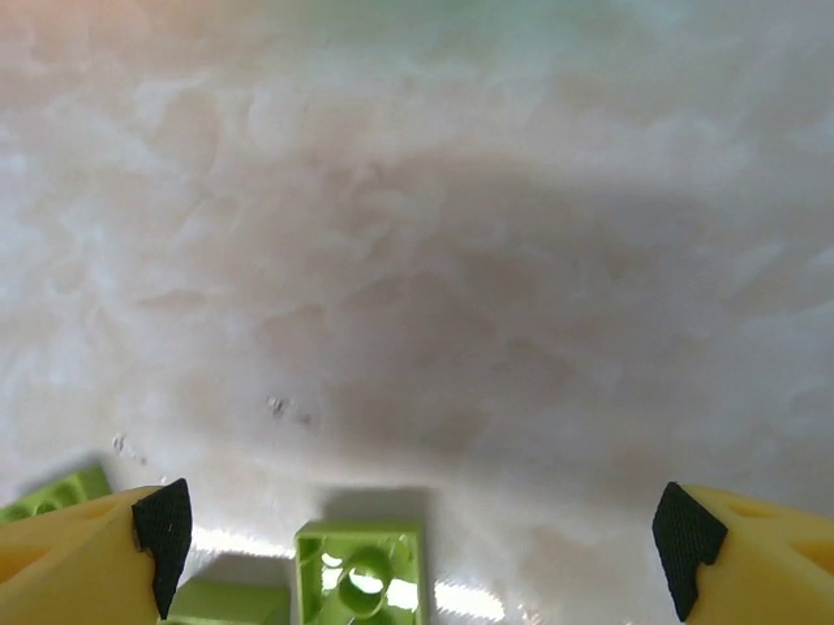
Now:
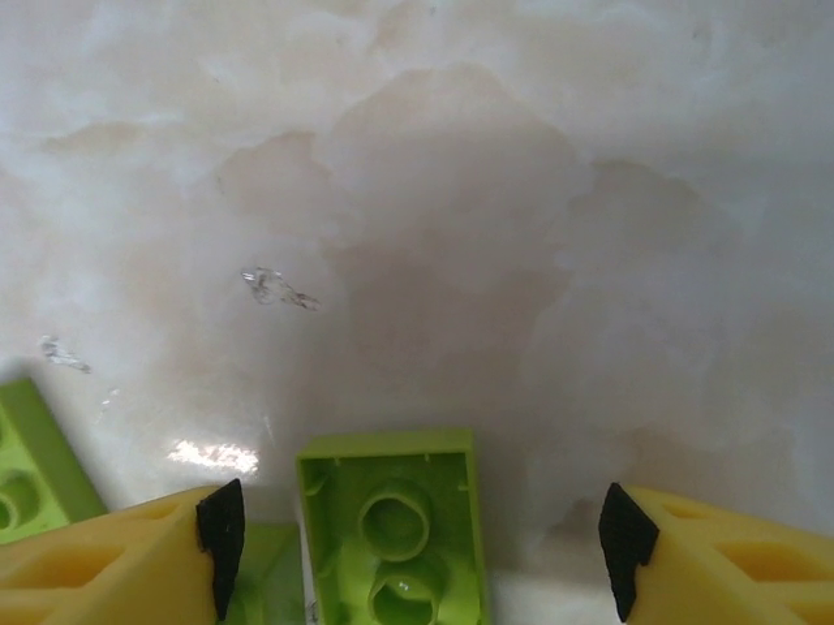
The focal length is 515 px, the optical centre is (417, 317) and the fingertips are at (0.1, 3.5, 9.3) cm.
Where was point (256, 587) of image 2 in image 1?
out of view
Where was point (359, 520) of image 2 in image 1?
[336, 585]
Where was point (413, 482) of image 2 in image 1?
[378, 559]
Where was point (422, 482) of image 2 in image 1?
[385, 559]
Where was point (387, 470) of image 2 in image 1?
[361, 549]
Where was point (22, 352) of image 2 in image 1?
[99, 446]
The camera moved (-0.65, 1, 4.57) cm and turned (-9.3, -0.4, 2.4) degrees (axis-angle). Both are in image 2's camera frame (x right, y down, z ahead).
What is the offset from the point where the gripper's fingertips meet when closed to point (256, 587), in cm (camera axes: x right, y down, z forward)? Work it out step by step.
In image 1: out of view, so can't triangulate
Estimated depth ≈ 9.1 cm
Right of the camera = (x − centre x) × depth / focal length = (256 − 417) × 9.1 / 515 = -2.8 cm
Down from the camera = (y − centre y) × depth / focal length = (587 − 317) × 9.1 / 515 = 4.8 cm
From the fingertips = (right, down, depth) − fingertips = (-2.8, 4.8, 9.1) − (0.1, 3.5, 9.3) = (-2.9, 1.3, -0.2) cm
Would the fingertips close on that exact spot? maybe
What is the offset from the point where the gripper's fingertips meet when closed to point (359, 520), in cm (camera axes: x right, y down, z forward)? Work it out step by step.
In image 1: (336, 585)
Lens distortion: small, but the parallax is too slight for a reliable depth
Estimated depth ≈ 9.2 cm
Right of the camera = (x − centre x) × depth / focal length = (359 − 417) × 9.2 / 515 = -1.0 cm
Down from the camera = (y − centre y) × depth / focal length = (520 − 317) × 9.2 / 515 = 3.6 cm
From the fingertips = (right, down, depth) − fingertips = (-1.0, 3.6, 9.2) − (0.1, 3.5, 9.3) = (-1.1, 0.1, -0.1) cm
Would the fingertips close on that exact spot? yes
